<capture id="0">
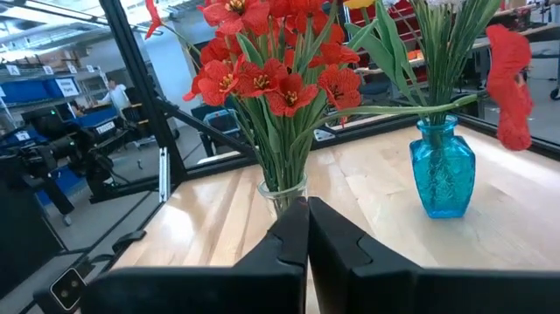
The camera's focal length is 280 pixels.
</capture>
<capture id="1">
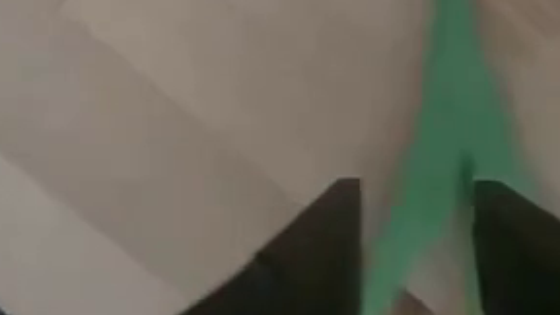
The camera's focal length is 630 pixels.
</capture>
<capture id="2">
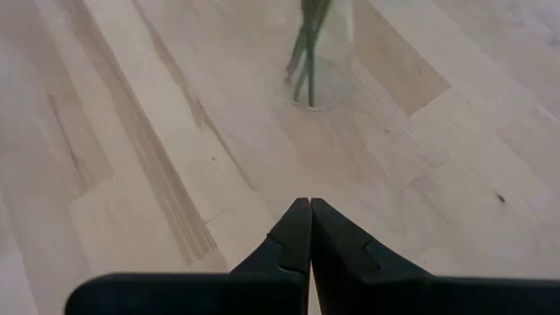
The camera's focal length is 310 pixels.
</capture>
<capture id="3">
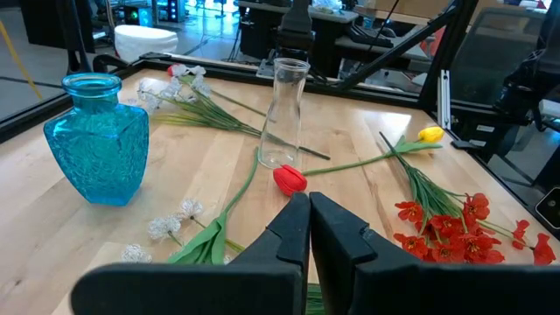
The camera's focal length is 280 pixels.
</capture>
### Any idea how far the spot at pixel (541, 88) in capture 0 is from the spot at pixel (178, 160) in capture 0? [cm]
429.8 cm

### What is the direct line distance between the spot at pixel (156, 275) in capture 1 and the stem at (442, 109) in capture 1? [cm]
9.7 cm

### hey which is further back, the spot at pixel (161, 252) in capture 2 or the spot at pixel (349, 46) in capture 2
the spot at pixel (349, 46) in capture 2

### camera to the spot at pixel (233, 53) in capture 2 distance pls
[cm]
28.5 cm

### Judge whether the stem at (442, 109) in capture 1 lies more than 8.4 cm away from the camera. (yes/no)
yes

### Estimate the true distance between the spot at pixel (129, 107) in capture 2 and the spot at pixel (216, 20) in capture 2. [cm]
11.9 cm

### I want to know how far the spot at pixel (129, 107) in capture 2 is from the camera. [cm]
27.7 cm

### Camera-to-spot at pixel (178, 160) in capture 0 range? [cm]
76.9 cm

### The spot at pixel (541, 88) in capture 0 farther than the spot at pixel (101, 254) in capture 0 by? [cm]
283.3 cm

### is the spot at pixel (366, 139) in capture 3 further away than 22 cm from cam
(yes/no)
yes

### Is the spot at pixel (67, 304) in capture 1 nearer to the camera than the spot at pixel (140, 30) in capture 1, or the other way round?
the spot at pixel (140, 30) in capture 1

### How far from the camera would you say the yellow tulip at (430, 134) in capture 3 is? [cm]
53.9 cm

